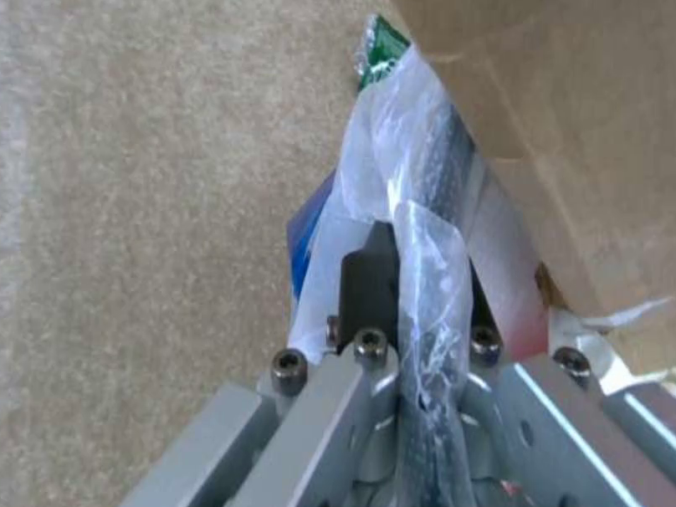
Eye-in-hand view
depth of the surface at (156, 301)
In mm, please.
400 mm
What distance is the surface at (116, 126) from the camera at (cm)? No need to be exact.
43 cm
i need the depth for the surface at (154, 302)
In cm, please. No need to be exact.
40 cm
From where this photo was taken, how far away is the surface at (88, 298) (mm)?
387 mm
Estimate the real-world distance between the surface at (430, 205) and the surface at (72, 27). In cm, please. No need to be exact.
49 cm
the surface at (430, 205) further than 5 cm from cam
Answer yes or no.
Yes
